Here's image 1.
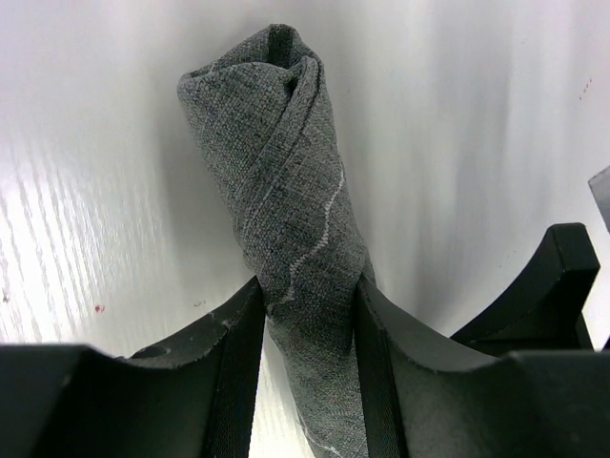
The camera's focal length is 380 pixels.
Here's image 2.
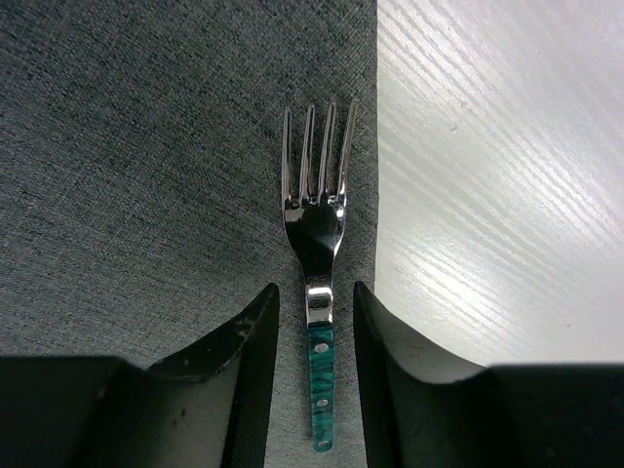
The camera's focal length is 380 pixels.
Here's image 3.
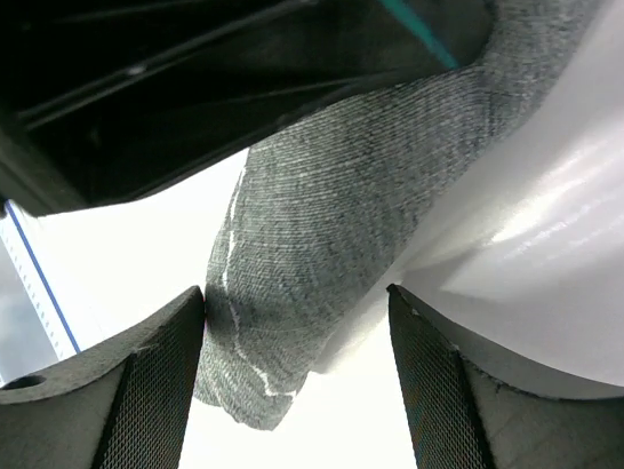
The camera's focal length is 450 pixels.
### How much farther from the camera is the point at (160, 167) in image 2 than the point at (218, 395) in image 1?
5.3 centimeters

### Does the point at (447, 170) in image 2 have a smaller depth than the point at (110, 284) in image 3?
Yes

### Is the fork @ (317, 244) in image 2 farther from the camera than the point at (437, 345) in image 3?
Yes

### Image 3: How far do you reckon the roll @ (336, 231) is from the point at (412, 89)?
3.5 centimeters

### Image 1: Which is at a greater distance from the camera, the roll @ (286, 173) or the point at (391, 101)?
The point at (391, 101)

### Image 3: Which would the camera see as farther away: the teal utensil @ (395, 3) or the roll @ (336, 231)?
The roll

